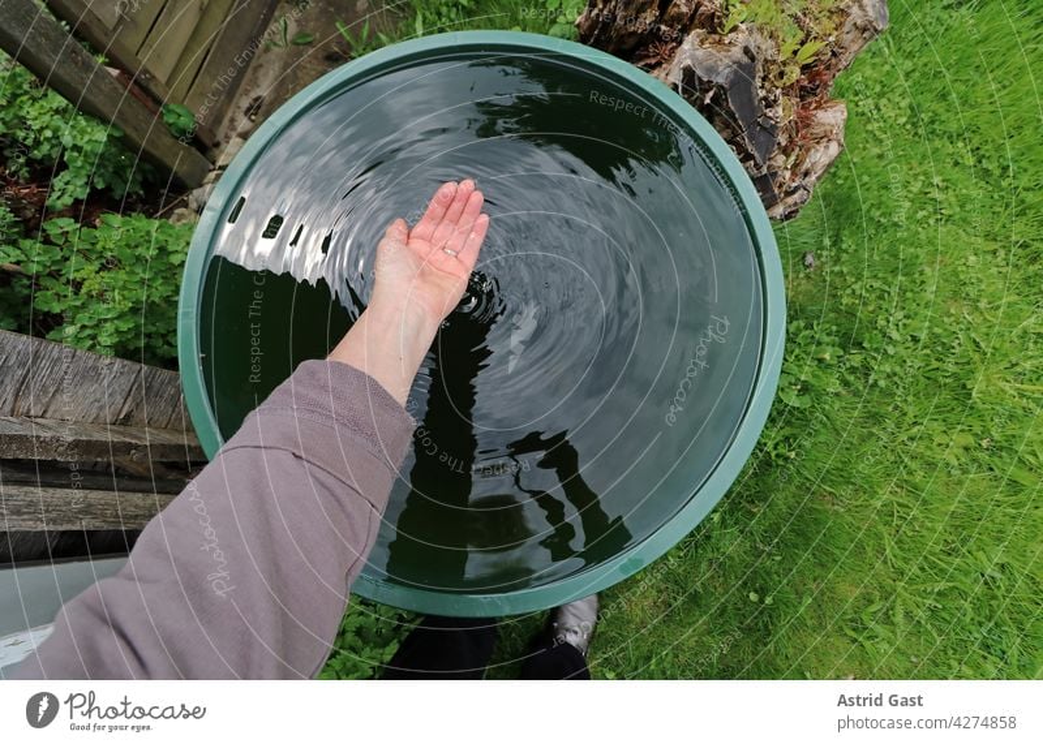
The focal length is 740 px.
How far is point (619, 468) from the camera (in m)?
1.022
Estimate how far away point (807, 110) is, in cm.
104.5
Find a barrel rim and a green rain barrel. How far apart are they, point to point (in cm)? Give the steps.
Barrel rim: pixel (709, 151), depth ~ 94.1 cm
Green rain barrel: pixel (539, 323), depth ~ 107.8 cm
Gap in the image plane ~ 29.9 cm
Depth gap = 107.8 - 94.1 = 13.7 cm
Distance = sqrt(gap in the image plane**2 + depth gap**2) = sqrt(29.9**2 + 13.7**2) = 32.9 cm
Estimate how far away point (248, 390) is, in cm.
97.8
